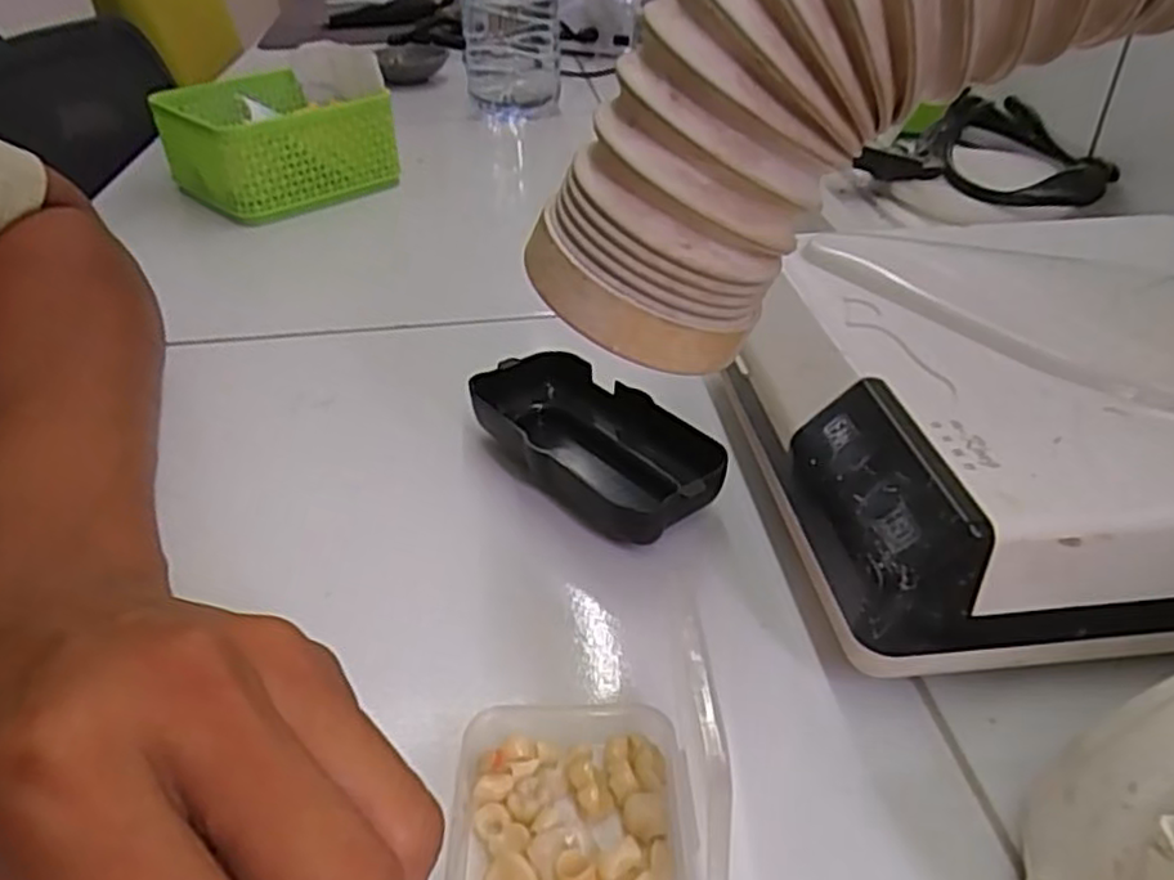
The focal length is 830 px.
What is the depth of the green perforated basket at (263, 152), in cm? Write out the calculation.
Endpoints: (168, 165), (394, 124)
Actual size ≈ 16.7 cm
Size in the image = √((394 − 168)² + (165 − 124)²) = 230 px
Distance from the camera = focal length × actual size ÷ size in the image = 830 × 16.7 ÷ 230 = 60.3 cm
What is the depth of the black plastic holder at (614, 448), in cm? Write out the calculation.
Endpoints: (478, 372), (693, 513)
Actual size ≈ 9.9 cm
Size in the image = √((693 − 478)² + (513 − 372)²) = 257 px
Distance from the camera = focal length × actual size ÷ size in the image = 830 × 9.9 ÷ 257 = 32.0 cm
